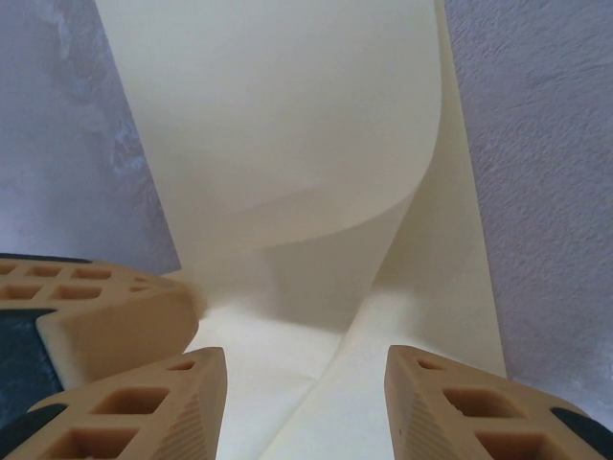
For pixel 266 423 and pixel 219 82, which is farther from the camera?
pixel 266 423

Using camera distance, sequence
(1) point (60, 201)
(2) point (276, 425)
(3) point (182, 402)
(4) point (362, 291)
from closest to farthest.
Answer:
(3) point (182, 402)
(4) point (362, 291)
(2) point (276, 425)
(1) point (60, 201)

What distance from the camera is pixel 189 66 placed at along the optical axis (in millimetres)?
112

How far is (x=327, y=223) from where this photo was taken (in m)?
0.105

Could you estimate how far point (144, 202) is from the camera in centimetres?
13.7

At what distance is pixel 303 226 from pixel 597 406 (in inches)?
3.25

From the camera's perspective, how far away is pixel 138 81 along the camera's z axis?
0.123 m

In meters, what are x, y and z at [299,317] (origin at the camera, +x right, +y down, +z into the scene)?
(-0.002, 0.028, 0.119)

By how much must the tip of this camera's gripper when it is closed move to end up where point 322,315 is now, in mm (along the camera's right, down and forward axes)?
(5, -7, 21)

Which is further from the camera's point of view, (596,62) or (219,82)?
(219,82)

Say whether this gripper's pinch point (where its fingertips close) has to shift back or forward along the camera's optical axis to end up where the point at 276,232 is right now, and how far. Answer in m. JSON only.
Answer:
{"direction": "forward", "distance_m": 0.020}

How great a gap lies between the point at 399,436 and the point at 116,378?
0.061 metres

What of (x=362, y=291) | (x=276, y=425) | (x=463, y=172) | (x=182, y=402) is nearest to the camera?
(x=182, y=402)

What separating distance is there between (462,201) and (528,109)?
0.023m

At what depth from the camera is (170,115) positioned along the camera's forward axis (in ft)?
0.395

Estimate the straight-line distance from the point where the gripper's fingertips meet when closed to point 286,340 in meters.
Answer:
0.031

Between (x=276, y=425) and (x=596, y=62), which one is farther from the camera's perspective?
(x=276, y=425)

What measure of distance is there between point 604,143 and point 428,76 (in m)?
0.037

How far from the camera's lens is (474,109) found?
0.266 ft

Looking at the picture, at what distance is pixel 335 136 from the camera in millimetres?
97

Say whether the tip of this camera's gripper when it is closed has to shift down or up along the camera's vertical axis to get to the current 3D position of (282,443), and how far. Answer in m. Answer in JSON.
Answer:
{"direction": "down", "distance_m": 0.046}

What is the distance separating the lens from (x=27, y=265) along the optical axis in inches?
4.16

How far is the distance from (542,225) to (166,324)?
9.4 cm

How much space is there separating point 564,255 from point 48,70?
0.178 metres

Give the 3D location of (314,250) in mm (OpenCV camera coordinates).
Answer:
(3, 7, 110)

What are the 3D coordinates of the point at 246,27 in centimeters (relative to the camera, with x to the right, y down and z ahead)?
(-1.5, -5.3, 10.0)

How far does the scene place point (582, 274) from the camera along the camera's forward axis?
8.0cm
